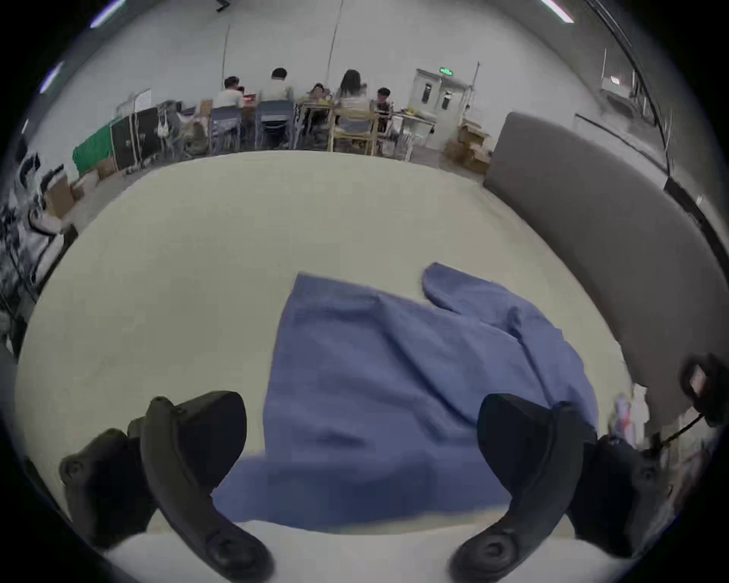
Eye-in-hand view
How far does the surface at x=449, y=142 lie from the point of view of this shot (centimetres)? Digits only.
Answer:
457.3
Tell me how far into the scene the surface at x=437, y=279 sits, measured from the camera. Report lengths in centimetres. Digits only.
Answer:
36.2
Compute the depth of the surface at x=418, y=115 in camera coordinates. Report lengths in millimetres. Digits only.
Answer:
2162
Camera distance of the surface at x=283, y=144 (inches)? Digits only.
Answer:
102.2
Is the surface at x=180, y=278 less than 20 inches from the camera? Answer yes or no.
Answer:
Yes.
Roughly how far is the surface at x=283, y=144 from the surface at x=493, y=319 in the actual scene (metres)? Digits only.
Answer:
3.525
